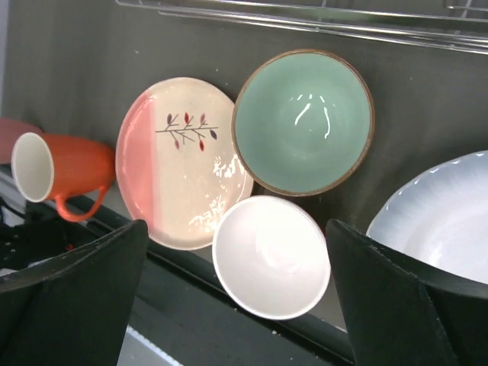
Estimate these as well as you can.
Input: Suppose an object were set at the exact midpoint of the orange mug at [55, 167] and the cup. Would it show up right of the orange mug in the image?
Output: yes
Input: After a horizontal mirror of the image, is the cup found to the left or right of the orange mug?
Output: left
